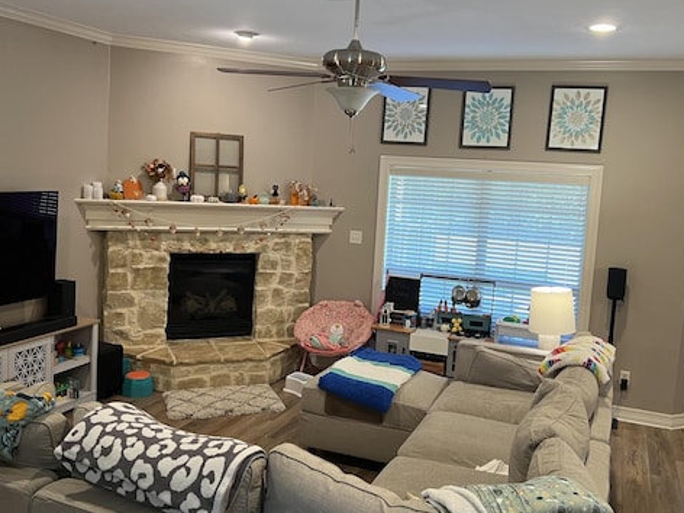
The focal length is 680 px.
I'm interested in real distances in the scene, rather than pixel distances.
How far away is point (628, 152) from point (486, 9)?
2103 mm

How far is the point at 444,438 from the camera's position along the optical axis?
3574 millimetres

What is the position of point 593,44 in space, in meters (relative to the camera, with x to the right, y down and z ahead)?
(1.70, -1.43, 4.55)

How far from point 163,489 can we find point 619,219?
4.32 meters

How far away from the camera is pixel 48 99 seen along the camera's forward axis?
4.89 meters

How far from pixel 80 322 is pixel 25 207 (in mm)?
921

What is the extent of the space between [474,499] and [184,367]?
3907 mm

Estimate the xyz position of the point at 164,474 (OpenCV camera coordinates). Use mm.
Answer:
(-530, 650, 2053)

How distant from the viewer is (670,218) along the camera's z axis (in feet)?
16.9

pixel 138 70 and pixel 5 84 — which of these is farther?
pixel 138 70

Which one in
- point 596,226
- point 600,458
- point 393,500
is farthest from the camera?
point 596,226

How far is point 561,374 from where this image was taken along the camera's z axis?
11.9ft

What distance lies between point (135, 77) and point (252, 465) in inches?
164

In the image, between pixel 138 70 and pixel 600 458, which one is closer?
pixel 600 458

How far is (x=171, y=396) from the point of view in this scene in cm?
531

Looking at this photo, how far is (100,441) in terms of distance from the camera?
2180 millimetres

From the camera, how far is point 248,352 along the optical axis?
5735 mm

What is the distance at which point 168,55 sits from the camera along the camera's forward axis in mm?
5522

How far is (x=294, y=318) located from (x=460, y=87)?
328 centimetres

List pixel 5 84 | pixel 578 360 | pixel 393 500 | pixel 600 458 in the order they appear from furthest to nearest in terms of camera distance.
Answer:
pixel 5 84 > pixel 578 360 > pixel 600 458 > pixel 393 500

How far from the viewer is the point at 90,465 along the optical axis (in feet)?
7.12

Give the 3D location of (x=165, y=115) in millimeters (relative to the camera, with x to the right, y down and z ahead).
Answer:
(-1454, -1167, 5588)
